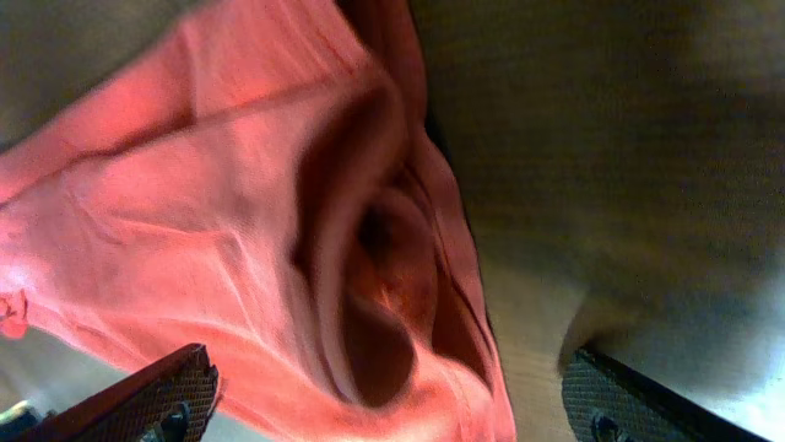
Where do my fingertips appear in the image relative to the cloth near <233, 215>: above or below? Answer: below
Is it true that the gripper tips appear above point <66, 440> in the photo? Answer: yes
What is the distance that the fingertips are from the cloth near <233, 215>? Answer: 6.4 cm
